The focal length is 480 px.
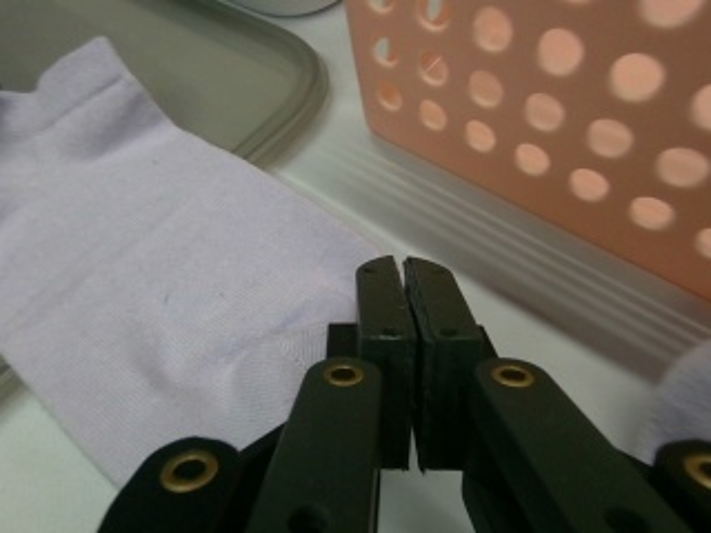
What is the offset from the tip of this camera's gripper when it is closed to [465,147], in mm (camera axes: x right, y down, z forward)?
(21, -42, 23)

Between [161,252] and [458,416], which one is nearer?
[458,416]

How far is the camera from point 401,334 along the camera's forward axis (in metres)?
0.077

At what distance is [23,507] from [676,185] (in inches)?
6.38

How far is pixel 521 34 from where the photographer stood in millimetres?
98

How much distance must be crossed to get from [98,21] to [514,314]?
0.220 meters

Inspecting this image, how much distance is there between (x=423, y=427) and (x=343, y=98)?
5.12 inches

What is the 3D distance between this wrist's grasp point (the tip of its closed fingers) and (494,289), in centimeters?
3.3

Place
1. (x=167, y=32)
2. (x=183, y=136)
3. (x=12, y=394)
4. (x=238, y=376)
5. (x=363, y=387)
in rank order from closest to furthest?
(x=363, y=387)
(x=238, y=376)
(x=12, y=394)
(x=183, y=136)
(x=167, y=32)

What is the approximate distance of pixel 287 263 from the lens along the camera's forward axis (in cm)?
12.1

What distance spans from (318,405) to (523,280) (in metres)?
0.085

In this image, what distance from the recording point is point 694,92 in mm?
84

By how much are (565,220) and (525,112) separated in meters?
0.035

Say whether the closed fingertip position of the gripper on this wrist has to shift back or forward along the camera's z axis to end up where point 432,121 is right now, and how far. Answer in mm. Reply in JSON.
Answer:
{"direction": "forward", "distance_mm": 24}

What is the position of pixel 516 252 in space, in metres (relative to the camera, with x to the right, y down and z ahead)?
(0.045, -0.004, 0.135)

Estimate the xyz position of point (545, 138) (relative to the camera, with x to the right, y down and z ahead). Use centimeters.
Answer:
(4.5, -3.0, 11.4)

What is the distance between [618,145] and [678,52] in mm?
24

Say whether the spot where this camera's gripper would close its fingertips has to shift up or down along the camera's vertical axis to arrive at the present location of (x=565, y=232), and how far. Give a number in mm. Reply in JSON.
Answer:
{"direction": "up", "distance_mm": 18}

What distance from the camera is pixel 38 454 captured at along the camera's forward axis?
0.117m

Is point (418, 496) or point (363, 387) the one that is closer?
point (363, 387)

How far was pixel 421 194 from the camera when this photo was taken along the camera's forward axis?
0.488 feet

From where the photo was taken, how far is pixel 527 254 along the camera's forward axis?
134 mm

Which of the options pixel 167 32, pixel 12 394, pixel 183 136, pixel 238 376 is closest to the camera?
pixel 238 376

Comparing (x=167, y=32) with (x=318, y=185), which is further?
(x=167, y=32)

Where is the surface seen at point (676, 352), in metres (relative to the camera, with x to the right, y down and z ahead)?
(0.078, 0.021, 0.116)

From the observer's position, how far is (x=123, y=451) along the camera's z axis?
0.113 meters

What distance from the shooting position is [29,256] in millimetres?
142
